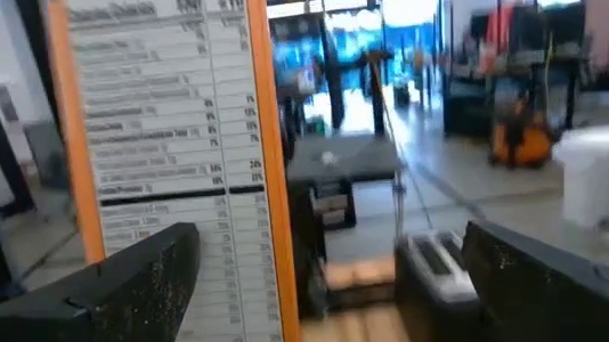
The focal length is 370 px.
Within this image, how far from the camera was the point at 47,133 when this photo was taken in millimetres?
3531

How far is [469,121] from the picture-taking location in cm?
475.8

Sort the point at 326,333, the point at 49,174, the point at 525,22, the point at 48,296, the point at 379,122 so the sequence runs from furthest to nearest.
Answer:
1. the point at 525,22
2. the point at 49,174
3. the point at 379,122
4. the point at 326,333
5. the point at 48,296

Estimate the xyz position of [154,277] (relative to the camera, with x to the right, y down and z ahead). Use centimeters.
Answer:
(-3.2, 2.2, 7.7)

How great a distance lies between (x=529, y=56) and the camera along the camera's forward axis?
14.426 feet

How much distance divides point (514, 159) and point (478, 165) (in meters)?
0.35

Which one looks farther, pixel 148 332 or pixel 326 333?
pixel 326 333

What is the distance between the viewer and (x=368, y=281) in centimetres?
88.2

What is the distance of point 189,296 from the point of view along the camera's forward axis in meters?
0.10

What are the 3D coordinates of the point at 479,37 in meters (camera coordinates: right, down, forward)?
(2.213, -1.695, 4.665)

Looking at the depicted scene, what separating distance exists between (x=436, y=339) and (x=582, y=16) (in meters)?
4.97

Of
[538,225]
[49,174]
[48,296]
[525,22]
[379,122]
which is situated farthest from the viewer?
[525,22]

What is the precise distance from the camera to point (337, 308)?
2.718 feet

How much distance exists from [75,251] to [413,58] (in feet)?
14.89

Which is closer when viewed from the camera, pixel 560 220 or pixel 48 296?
pixel 48 296

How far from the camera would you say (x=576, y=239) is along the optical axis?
2480 mm

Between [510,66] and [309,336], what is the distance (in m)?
4.80

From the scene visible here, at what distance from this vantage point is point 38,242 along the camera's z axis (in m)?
3.26

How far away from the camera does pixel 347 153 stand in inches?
56.94

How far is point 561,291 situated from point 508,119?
4.29 m

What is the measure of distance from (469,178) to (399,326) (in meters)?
3.26

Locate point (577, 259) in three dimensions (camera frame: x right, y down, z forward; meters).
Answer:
(0.058, 0.019, 0.079)

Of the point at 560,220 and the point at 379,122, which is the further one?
the point at 560,220
